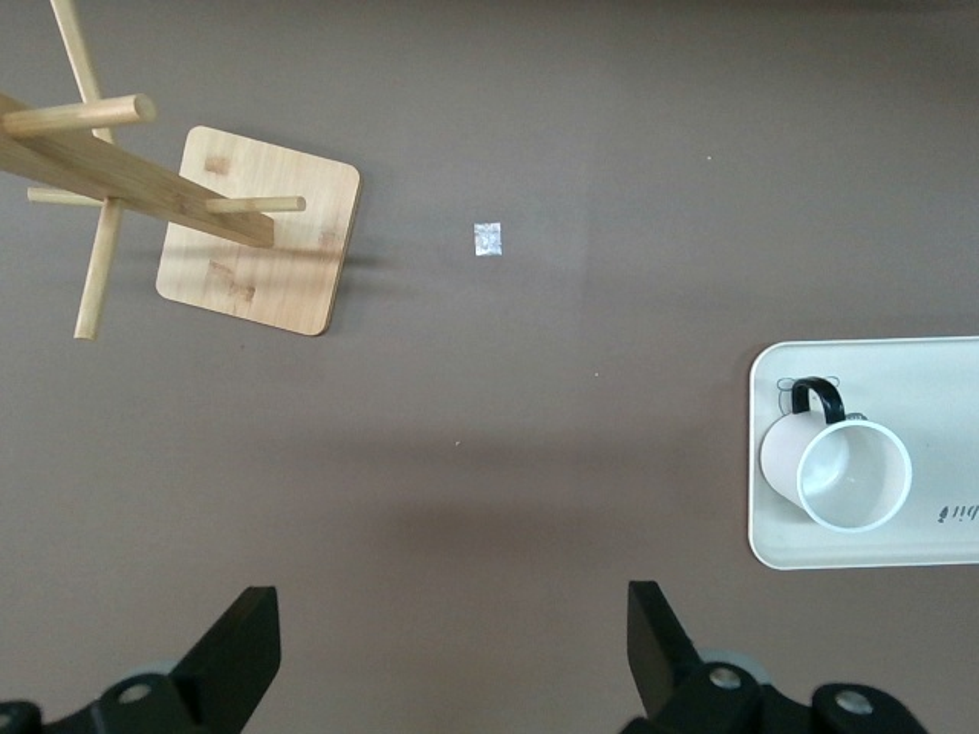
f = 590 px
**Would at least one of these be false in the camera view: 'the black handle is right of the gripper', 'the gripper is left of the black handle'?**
No

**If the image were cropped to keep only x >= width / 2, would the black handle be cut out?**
No

